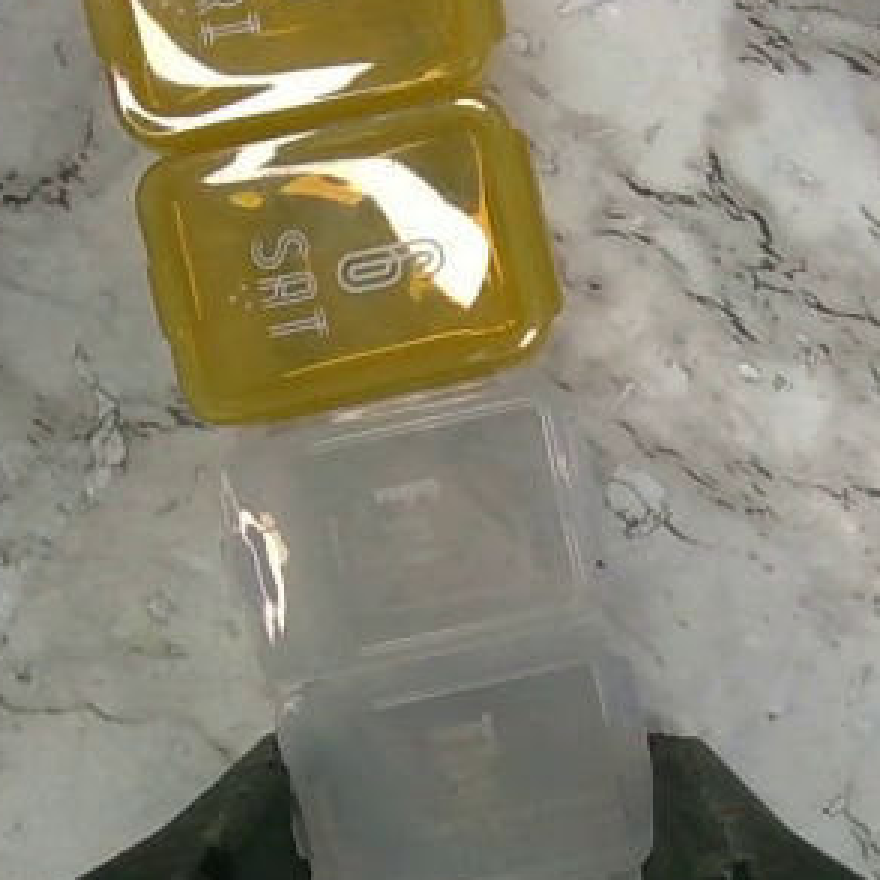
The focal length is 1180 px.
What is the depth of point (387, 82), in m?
0.119
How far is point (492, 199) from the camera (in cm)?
12.1
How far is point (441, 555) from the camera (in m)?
0.130
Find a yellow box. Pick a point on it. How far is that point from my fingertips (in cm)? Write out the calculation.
Where the fingertips would meet: pixel (481, 758), depth ≈ 14.9 cm
Yellow box: pixel (252, 10), depth ≈ 11.8 cm
Forward = object depth - fingertip depth = 11.8 - 14.9 = -3.1 cm
Right of the fingertips ≈ -2.2 cm
Down from the fingertips ≈ -7.9 cm
Total distance = √(forward² + right² + down²) = √((-3.1)² + (-2.2)² + (-7.9)²) = 8.8 cm
